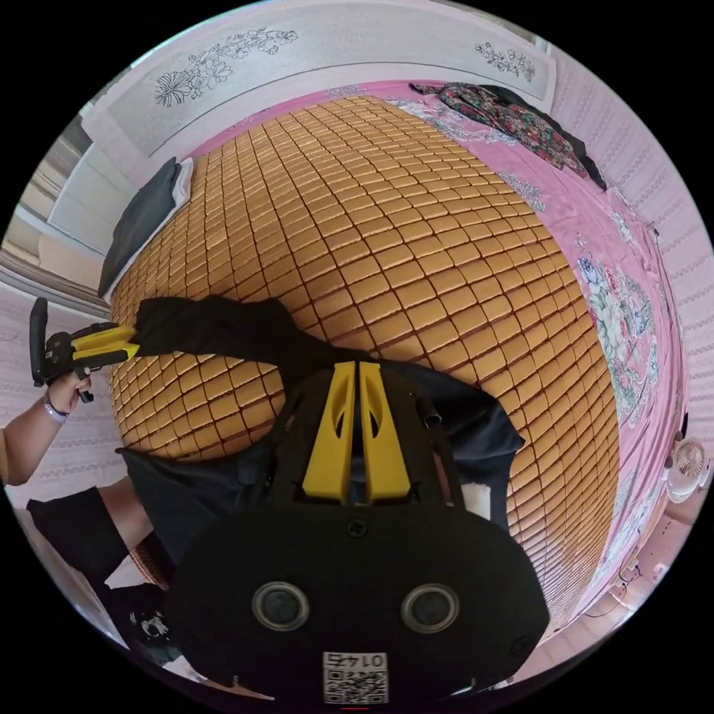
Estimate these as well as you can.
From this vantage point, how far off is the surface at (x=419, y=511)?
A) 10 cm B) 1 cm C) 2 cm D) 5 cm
D)
